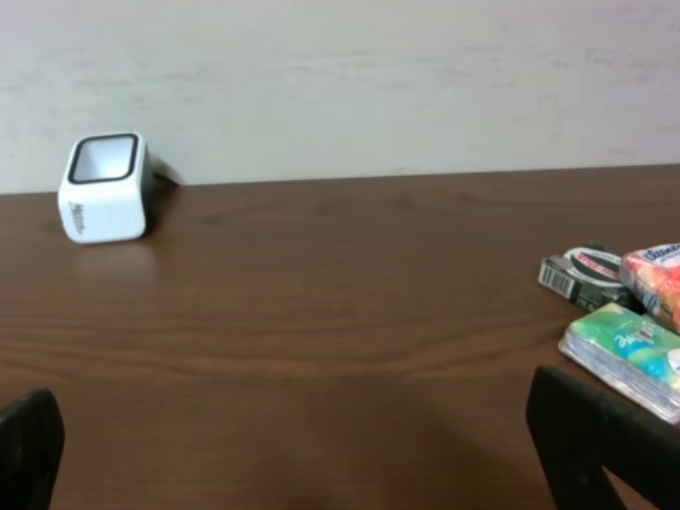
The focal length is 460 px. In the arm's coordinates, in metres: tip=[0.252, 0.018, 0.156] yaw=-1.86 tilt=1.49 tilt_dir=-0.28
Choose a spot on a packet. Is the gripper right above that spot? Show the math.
Packet: pixel (636, 356)
Going straight down, the gripper lands: below the picture
Gap right in the picture ≈ 0.206 m
Gap up in the picture ≈ 0.146 m
Picture right, in the arm's axes = (cos(yaw), sin(yaw)) = (cos(-1.86), sin(-1.86)) = (-0.285, -0.958)
Picture up, in the arm's axes = (-sin(yaw), cos(yaw)) = (0.958, -0.285)
Move = gap right × picture right + gap up × picture up = 0.206 × (-0.285, -0.958) + 0.146 × (0.958, -0.285) = (0.081, -0.239) m
Goal = tip + move = (0.252, 0.018) + (0.081, -0.239) = (0.333, -0.221) m
Length of the move = √(0.081² + (-0.239)²) = 0.252 m
Lined up (within 0.02 m)? 0.252 ≥ 0.02, so no
